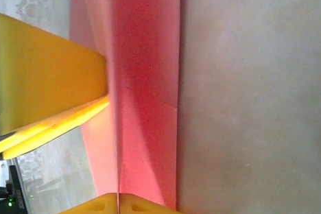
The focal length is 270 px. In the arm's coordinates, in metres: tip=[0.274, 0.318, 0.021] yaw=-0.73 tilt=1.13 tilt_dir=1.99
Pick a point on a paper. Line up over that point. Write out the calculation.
Paper: pixel (145, 75)
Going straight down, the gripper lands at: (153, 200)
Gap right in the picture: about 0.007 m (as if seen from straight overhead; perspective puts the point's pixel left of the landing spot)
Gap up in the picture: about 0.045 m
Picture right, in the arm's axes = (cos(yaw), sin(yaw)) = (cos(-0.73), sin(-0.73)) = (0.745, -0.667)
Picture up, in the arm's axes = (-sin(yaw), cos(yaw)) = (0.667, 0.745)
Move = gap right * picture right + gap up * picture up = 0.007 * (0.745, -0.667) + 0.045 * (0.667, 0.745) = (0.035, 0.029) m
Goal = tip + move = (0.274, 0.318) + (0.035, 0.029) = (0.309, 0.347) m
Length of the move = sqrt(0.035^2 + 0.029^2) = 0.045 m
Lined up before moving (within 0.02 m)? 0.045 >= 0.02, so no
